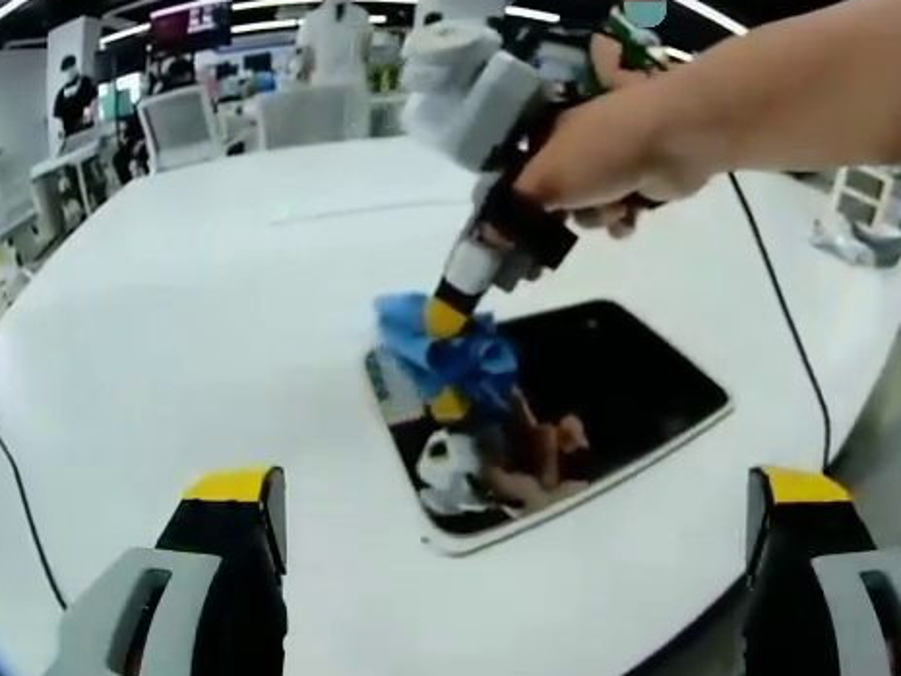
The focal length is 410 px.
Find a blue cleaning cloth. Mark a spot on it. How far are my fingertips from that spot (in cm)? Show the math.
Where the fingertips would meet: at (497, 447), depth ≈ 12.4 cm
Blue cleaning cloth: at (475, 359), depth ≈ 27.2 cm
Ahead = object depth - fingertip depth = 27.2 - 12.4 = 14.8 cm
Right of the fingertips ≈ -1.7 cm
Down from the fingertips ≈ -0.3 cm
Straight-line distance = sqrt(ahead^2 + right^2 + down^2) = sqrt(14.8^2 + (-1.7)^2 + (-0.3)^2) = 14.9 cm
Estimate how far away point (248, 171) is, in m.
0.753
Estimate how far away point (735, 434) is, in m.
0.240
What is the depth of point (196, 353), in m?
0.259
